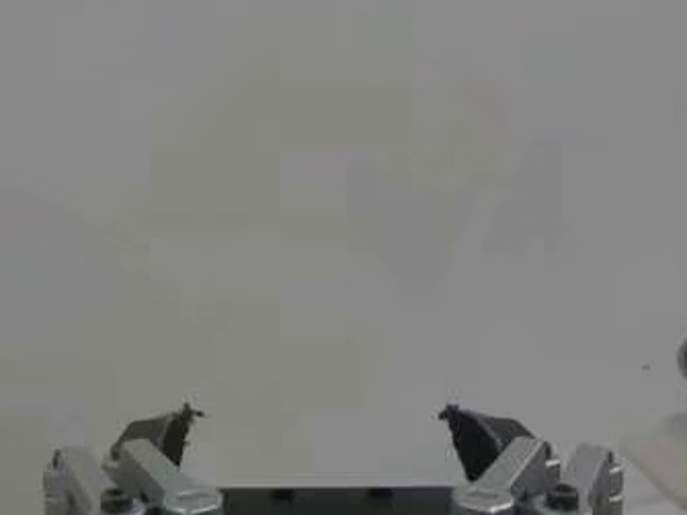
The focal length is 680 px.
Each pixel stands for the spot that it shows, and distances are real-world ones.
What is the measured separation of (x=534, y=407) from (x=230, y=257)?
32.7cm

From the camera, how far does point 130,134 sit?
1.983 ft

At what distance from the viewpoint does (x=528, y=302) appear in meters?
0.654

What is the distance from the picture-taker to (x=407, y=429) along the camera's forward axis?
662 mm

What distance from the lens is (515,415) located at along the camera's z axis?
0.670 meters

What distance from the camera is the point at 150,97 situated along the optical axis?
0.602m

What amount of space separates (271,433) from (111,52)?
1.269 feet

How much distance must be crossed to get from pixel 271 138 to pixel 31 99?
22.2 centimetres

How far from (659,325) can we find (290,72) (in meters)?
0.422

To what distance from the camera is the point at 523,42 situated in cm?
62.2

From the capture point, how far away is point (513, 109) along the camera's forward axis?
2.065 ft

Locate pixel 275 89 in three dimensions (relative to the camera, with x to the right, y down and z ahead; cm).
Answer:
(-6.2, -15.2, 61.1)

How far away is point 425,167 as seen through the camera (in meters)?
0.630

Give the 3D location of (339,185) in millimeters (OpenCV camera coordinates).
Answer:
(-5, -66, 626)

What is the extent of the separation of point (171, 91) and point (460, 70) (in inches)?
10.33

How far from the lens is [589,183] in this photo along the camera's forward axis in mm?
644

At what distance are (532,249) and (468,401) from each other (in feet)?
0.515

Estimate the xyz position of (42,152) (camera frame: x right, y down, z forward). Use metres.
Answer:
(-0.278, -0.096, 0.600)
